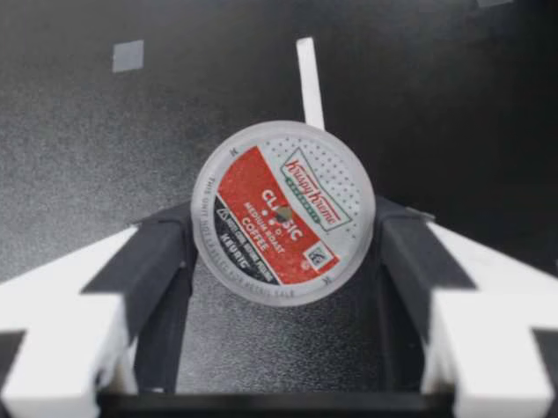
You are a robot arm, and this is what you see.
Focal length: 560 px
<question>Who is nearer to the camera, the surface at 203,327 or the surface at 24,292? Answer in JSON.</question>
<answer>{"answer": "surface at 24,292"}</answer>
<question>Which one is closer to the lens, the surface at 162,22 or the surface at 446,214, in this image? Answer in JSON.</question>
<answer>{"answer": "surface at 446,214"}</answer>
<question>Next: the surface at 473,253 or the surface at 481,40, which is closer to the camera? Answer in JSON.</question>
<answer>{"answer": "surface at 473,253"}</answer>
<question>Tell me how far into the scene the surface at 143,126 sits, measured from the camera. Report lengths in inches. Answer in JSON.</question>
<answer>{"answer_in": 12.5}</answer>
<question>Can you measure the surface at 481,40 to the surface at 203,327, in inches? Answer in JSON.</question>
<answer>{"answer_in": 8.3}</answer>
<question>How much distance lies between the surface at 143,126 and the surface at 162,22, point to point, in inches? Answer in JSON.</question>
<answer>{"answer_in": 3.0}</answer>
